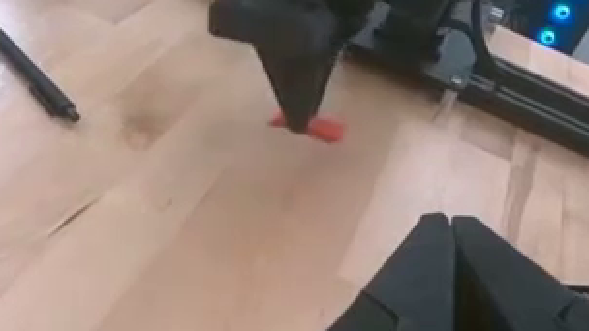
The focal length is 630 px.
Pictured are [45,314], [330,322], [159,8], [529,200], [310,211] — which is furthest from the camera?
[159,8]

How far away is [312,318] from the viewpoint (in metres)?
0.347

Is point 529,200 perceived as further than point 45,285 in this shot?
Yes

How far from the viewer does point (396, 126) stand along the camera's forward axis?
19.63 inches

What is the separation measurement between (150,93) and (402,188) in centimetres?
18.8

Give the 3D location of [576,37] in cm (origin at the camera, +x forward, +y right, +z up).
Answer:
(240.3, 113.4, 51.6)

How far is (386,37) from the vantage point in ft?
1.810

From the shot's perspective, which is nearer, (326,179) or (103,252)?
(103,252)

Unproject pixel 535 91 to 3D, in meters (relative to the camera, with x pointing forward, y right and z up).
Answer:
(0.565, 0.226, 0.069)

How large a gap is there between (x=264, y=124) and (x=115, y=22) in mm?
151

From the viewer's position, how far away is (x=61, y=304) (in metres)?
0.324

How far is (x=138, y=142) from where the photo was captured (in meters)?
0.420

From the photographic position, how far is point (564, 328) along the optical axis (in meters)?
0.065

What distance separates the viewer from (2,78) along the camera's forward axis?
0.435 meters

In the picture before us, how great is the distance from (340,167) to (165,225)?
0.131 m

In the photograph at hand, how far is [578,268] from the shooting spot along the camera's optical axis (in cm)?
42.5

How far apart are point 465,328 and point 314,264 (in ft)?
0.953

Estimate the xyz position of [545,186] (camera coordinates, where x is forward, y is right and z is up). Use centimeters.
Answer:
(48.6, 20.2, -1.7)

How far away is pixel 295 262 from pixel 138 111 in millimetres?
155

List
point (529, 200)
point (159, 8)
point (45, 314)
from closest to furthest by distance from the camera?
point (45, 314) < point (529, 200) < point (159, 8)

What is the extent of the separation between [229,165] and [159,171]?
0.044 metres

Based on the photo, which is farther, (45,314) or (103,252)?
(103,252)

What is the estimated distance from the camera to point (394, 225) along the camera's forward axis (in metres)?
0.416
